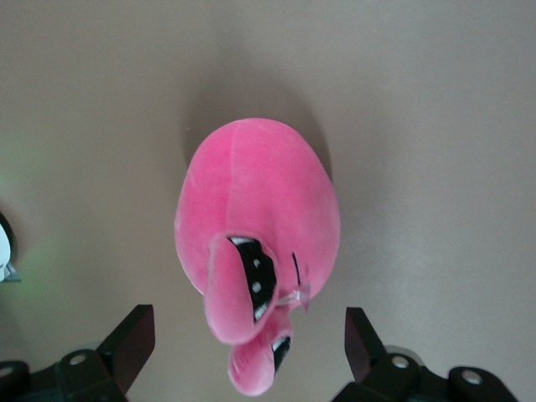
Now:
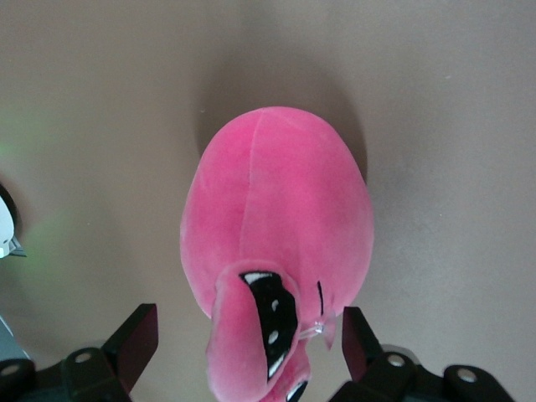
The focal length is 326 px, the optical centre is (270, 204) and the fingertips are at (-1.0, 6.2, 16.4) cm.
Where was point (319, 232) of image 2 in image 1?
[290, 212]
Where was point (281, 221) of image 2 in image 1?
[259, 203]
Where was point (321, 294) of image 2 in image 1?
[296, 264]
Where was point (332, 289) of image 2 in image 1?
[305, 261]
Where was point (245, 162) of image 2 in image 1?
[227, 160]
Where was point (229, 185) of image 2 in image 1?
[215, 179]
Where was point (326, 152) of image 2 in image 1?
[293, 150]
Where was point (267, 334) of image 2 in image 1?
[251, 282]
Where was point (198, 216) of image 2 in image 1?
[190, 208]
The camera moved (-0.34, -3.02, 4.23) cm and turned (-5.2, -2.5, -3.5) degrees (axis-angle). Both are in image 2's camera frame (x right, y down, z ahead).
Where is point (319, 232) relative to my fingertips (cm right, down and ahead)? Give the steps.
Same point in image 1: (290, 212)
Lens distortion: small
With the camera's turn undone = (290, 212) rotated by (5.2, 2.5, 3.5) degrees = (305, 184)
Parallax in y = 184 - 232 = -48 px
Pixels from centre = 184 - 204 = -20 px
Depth = (focal length * move down - pixels from centre * move ahead) / parallax = (326 * (-3.02) - (-20) * 4.23) / (-48) = (-984.52 - (-84.6)) / (-48) = -899.92 / (-48) = 18.7 cm
Right of the camera = (x - centre x) * depth / focal length = (319 - 270) * 18.7 / 326 = 2.8 cm
Down from the camera = (y - centre y) * depth / focal length = (232 - 204) * 18.7 / 326 = 1.6 cm
From the fingertips = (right, down, depth) - fingertips = (2.8, 1.6, 18.7) - (-1.0, 6.2, 16.4) = (3.8, -4.6, 2.3) cm
Would closing now pinch that exact spot? no
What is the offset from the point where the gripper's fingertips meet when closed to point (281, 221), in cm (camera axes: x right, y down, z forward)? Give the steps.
Same point in image 1: (259, 203)
Lens distortion: small
With the camera's turn undone = (259, 203) rotated by (5.2, 2.5, 3.5) degrees = (274, 173)
Parallax in y = 173 - 221 = -48 px
Pixels from centre = 173 - 204 = -31 px
Depth = (focal length * move down - pixels from centre * move ahead) / parallax = (326 * (-3.02) - (-31) * 4.23) / (-48) = (-984.52 - (-131.13)) / (-48) = -853.39 / (-48) = 17.8 cm
Right of the camera = (x - centre x) * depth / focal length = (281 - 270) * 17.8 / 326 = 0.6 cm
Down from the camera = (y - centre y) * depth / focal length = (221 - 204) * 17.8 / 326 = 0.9 cm
From the fingertips = (right, down, depth) - fingertips = (0.6, 0.9, 17.8) - (-1.0, 6.2, 16.4) = (1.6, -5.3, 1.4) cm
Would closing now pinch that exact spot? no
